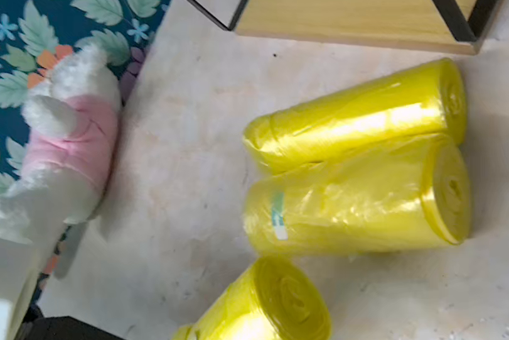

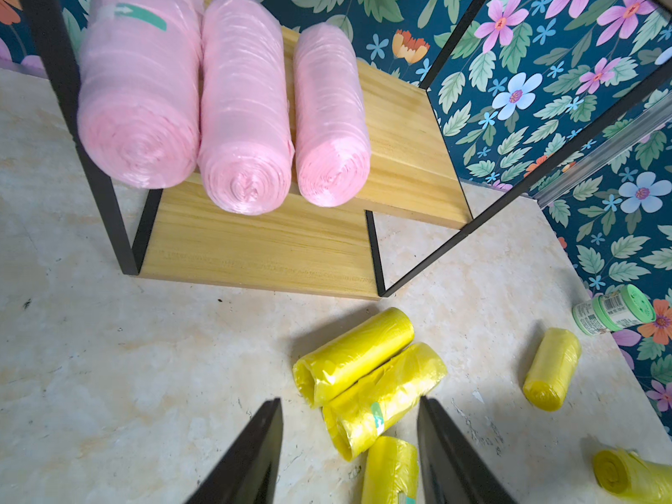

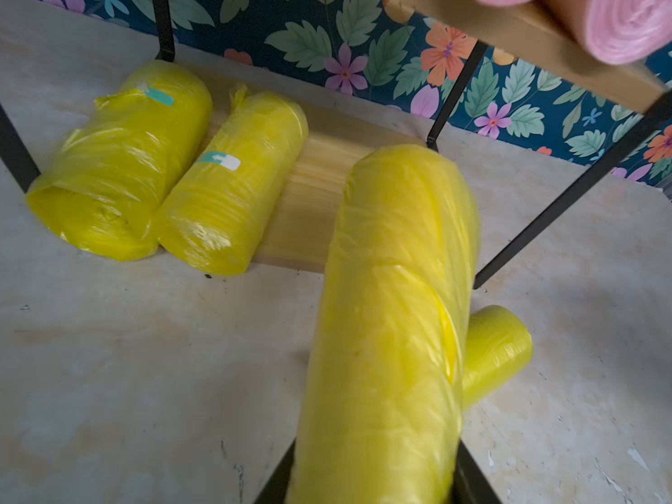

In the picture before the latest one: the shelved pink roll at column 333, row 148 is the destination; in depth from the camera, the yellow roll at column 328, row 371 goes closer
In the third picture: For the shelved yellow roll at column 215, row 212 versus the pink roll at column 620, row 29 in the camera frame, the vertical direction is down.
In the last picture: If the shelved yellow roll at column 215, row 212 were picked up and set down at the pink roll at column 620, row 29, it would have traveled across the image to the right.
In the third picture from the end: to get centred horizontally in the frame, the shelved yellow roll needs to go left.
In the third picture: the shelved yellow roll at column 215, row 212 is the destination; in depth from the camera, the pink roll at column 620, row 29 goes farther
